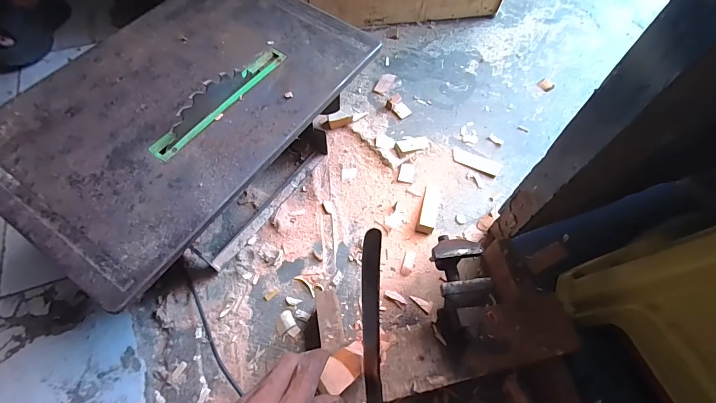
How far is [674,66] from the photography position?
0.980 feet

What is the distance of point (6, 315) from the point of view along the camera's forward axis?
0.574 metres

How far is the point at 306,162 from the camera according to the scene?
71.9cm

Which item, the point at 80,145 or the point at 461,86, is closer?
the point at 80,145

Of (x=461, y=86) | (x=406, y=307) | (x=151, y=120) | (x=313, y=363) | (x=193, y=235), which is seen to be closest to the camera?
(x=313, y=363)

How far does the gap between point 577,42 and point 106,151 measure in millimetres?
1016

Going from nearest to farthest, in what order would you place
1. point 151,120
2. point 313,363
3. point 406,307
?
point 313,363 < point 151,120 < point 406,307

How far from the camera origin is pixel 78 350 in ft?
1.818

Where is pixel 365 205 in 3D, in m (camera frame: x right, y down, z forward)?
(0.014, 0.008, 0.680)

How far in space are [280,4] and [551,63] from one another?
25.43 inches

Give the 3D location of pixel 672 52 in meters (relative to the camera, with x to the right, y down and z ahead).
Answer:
(0.264, -0.125, 0.297)

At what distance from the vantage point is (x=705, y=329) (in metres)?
0.377

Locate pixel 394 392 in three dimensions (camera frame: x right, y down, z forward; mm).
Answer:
(46, 241, 449)

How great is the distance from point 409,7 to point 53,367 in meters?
0.987

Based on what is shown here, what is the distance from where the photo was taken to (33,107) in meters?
0.460

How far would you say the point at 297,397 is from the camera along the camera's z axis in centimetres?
29.0

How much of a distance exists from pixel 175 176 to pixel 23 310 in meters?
0.407

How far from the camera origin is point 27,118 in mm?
454

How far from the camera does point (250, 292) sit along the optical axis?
61.1 cm

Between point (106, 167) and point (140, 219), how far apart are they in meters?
0.088

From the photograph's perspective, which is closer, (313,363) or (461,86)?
(313,363)

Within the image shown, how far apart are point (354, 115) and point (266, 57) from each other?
27.5 centimetres

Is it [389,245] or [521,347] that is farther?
[389,245]
